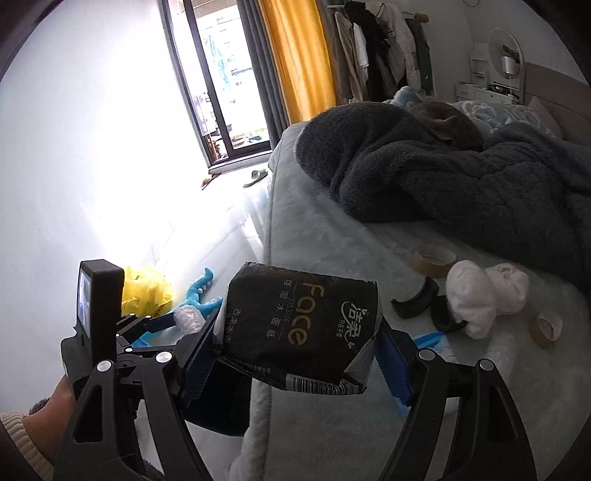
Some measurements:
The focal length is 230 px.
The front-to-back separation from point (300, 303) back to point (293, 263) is 20 cm.
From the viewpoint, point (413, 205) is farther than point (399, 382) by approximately 24 cm.
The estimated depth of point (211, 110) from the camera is 186 cm.
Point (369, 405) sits 14 cm from the camera.
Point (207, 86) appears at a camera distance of 165 cm.
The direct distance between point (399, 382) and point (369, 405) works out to 11 cm.
